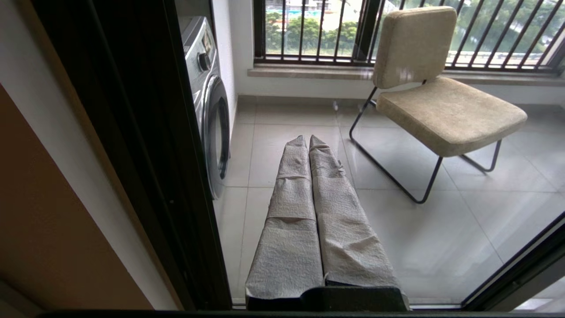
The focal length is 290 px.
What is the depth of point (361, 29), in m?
1.87
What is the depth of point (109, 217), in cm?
43.6
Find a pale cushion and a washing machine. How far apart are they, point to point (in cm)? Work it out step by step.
Pale cushion: pixel (456, 118), depth ~ 140.0 cm
Washing machine: pixel (201, 52), depth ~ 92.5 cm
Offset across the image ~ 112.6 cm
Depth offset = 140.0 - 92.5 = 47.5 cm
Distance = sqrt(offset across the image**2 + depth offset**2) = sqrt(112.6**2 + 47.5**2) = 122.2 cm
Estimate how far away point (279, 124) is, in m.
1.93
